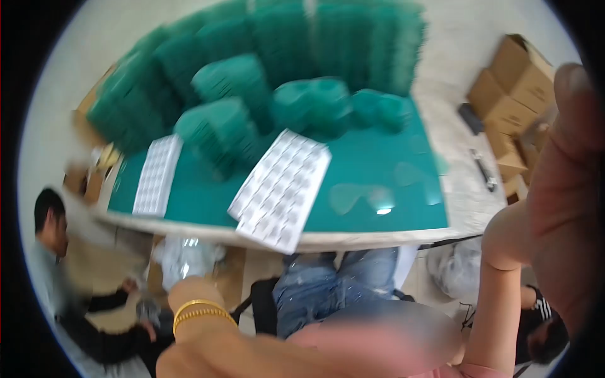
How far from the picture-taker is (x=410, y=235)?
1.372 ft

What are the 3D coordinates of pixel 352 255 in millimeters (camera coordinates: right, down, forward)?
(114, 193, 558)

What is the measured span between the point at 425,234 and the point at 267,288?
543 mm

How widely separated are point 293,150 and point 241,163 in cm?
13.5

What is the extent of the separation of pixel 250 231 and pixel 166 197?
319 mm

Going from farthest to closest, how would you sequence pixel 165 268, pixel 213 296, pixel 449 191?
1. pixel 165 268
2. pixel 449 191
3. pixel 213 296

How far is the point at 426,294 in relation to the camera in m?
1.015

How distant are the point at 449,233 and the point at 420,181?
0.165 metres

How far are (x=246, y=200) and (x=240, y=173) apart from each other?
8.5 cm

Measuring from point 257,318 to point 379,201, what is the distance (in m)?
0.555

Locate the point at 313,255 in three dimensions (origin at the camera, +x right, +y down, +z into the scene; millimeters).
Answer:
(-4, 208, 604)

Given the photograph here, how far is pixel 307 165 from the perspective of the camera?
0.460 meters

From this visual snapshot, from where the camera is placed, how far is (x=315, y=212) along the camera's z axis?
0.444 metres

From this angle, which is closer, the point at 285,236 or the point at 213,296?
the point at 213,296

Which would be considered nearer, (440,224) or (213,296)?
(213,296)

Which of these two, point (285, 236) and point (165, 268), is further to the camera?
point (165, 268)

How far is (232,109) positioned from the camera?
32.3 cm

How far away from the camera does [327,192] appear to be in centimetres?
46.0

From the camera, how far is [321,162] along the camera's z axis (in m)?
0.471

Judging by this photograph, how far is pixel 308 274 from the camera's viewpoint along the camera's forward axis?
537 mm

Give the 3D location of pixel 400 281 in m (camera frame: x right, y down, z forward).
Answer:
(0.536, 0.564, 1.044)

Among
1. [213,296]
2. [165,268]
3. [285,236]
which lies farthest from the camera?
[165,268]

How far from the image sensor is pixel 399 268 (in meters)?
1.052
